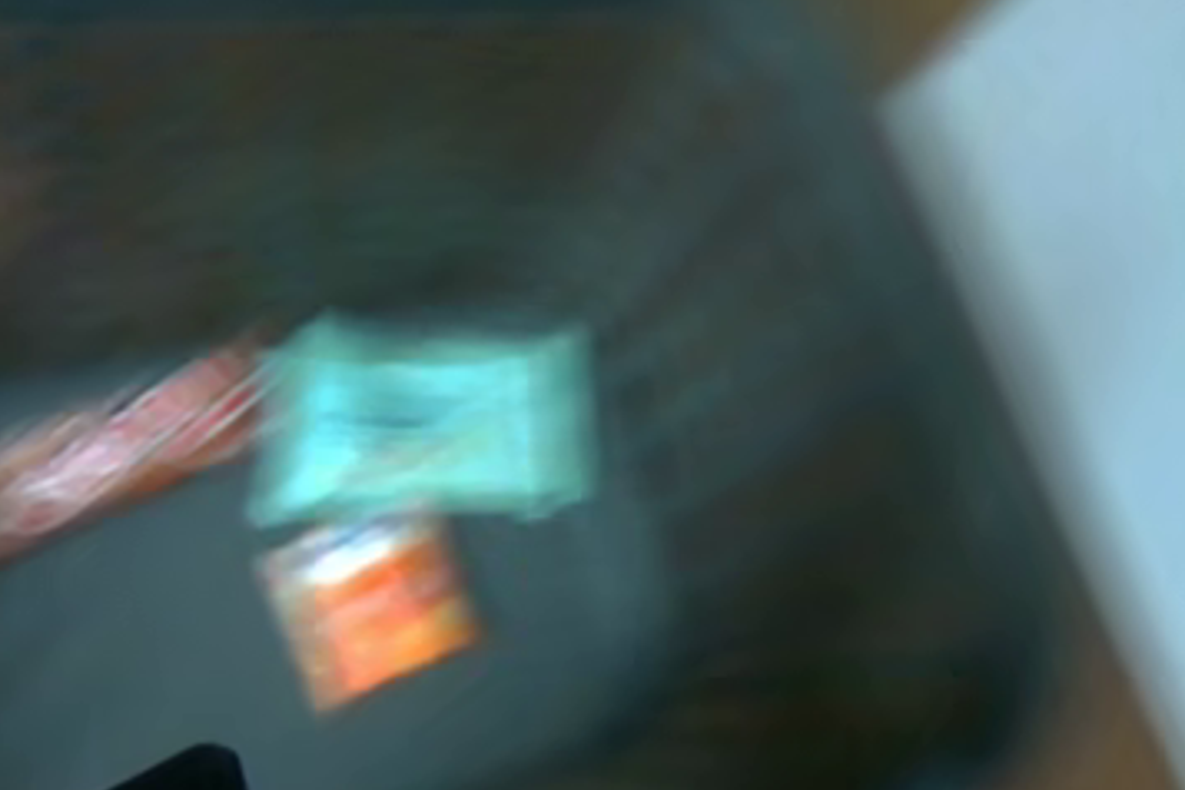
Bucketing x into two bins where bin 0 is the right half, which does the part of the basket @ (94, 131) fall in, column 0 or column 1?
column 1
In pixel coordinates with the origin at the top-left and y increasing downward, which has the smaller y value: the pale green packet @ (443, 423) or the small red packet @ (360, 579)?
the pale green packet
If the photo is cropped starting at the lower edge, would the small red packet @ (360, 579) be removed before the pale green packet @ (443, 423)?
yes
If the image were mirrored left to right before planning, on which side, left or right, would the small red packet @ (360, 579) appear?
right
